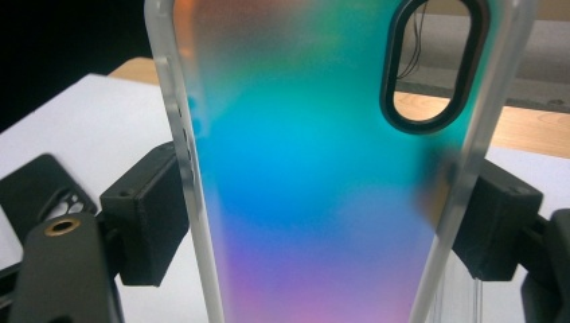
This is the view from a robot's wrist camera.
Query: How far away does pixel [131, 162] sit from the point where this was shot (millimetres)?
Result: Roughly 386 mm.
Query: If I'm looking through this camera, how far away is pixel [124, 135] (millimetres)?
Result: Roughly 427 mm.
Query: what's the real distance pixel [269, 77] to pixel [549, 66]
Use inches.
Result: Roughly 80.2 in.
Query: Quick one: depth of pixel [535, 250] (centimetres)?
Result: Roughly 6.8 cm.
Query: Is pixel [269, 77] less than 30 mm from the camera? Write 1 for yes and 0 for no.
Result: 0
